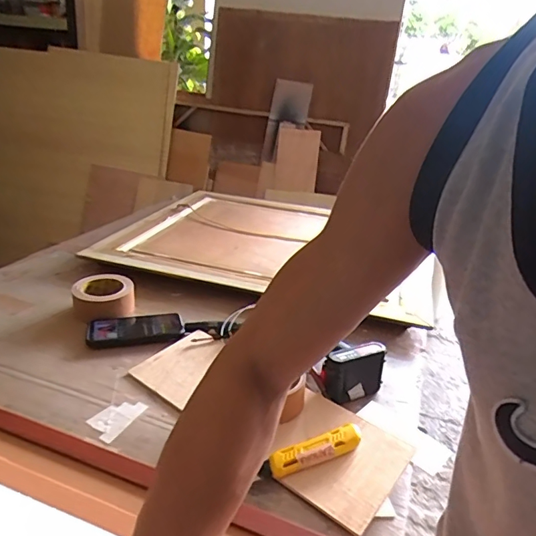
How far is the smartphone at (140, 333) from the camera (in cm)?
82.5
